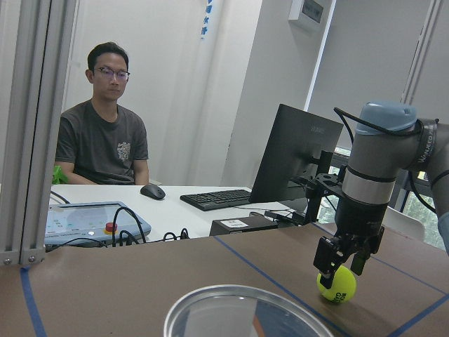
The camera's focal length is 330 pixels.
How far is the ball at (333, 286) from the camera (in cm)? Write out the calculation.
Actual size ≈ 6.6 cm
Edges: (320, 291), (355, 279)
Size in pixels = √((355 - 320)² + (291 - 279)²) = 37 px
Distance from the camera = focal length × actual size / size in pixels = 330 × 6.6 / 37 = 58.9 cm
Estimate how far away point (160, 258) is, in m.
0.618
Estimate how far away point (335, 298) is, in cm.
58.4
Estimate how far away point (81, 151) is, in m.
1.510
